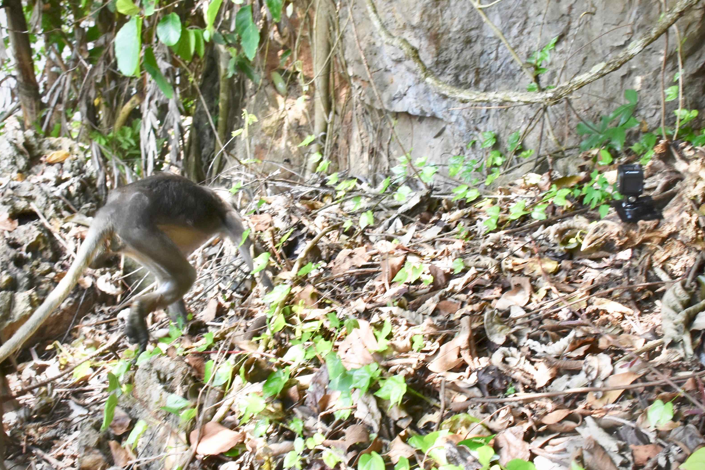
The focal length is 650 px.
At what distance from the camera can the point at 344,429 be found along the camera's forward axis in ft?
8.69

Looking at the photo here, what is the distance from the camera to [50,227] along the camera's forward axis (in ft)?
15.2

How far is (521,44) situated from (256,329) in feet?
7.91

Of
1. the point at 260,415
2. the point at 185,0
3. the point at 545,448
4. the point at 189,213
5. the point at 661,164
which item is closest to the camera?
the point at 545,448

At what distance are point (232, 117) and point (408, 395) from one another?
12.7ft

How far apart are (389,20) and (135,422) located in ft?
9.53

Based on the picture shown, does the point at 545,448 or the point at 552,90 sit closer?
the point at 545,448

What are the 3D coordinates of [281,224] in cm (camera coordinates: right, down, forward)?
(-47, -7, 433)

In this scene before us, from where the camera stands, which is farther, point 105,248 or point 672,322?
point 105,248

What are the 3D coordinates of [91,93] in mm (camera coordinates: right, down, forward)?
(-2277, -1240, 5650)

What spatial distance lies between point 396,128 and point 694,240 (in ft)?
7.83

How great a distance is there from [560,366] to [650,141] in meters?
1.62

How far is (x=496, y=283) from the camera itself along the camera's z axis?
3.19 meters

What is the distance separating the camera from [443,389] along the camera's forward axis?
2.61m

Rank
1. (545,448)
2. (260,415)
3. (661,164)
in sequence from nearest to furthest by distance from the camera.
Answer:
1. (545,448)
2. (260,415)
3. (661,164)

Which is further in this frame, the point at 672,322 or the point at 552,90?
the point at 552,90

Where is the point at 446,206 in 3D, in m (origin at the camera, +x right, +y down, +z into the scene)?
(0.58, -0.18, 4.03)

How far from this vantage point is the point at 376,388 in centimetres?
261

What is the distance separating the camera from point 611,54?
3875 millimetres

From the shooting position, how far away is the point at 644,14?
12.3 feet

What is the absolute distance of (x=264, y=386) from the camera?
2.78m

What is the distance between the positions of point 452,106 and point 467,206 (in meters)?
0.79

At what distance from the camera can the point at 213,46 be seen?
5.80m
